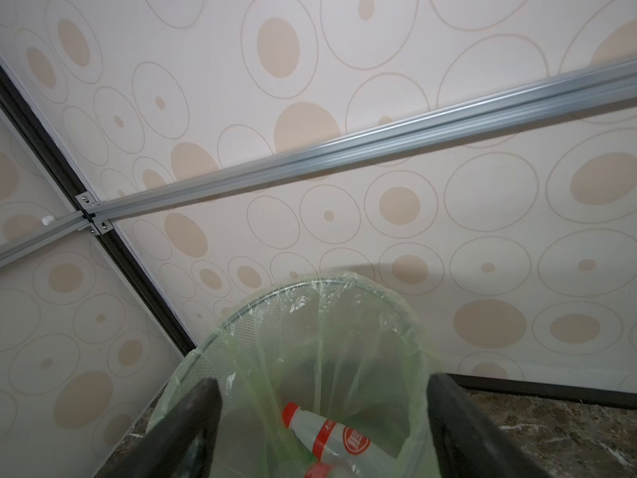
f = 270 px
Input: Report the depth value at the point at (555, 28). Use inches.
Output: 9.5
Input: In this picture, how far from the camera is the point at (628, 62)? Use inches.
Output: 8.6
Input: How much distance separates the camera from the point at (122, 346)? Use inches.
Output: 26.2
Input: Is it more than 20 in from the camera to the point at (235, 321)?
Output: No.
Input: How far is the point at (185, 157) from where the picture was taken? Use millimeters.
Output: 468
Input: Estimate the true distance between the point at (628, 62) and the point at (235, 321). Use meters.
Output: 0.463
